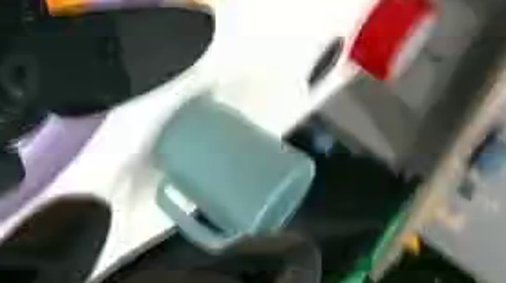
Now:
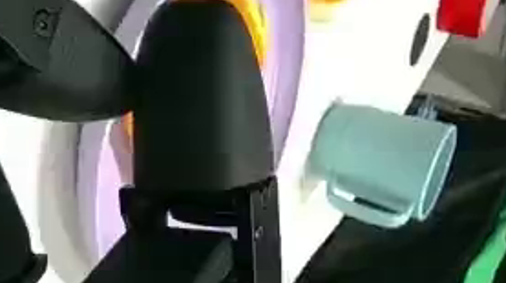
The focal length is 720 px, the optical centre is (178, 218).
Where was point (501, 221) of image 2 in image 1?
[357, 268]
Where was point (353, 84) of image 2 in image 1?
[230, 84]
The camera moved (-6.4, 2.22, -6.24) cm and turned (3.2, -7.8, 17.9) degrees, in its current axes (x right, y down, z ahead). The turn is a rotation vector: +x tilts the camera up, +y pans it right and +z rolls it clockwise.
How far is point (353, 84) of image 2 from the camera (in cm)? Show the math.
Same point in image 1: (230, 84)
Lens distortion: small
Without the rotation = (230, 84) rotated by (-3.2, 7.8, -17.9) degrees = (289, 98)
Shift in x = 289 - 353 = -64 px
Pixels from centre = 289 - 178 = 111 px
Depth = (focal length · move right - pixels from centre · move ahead) / shift = (720 · (-6.4) - 111 · (-6.24)) / (-64) = (-4608 - (-692.64)) / (-64) = -3915.36 / (-64) = 61.2 cm
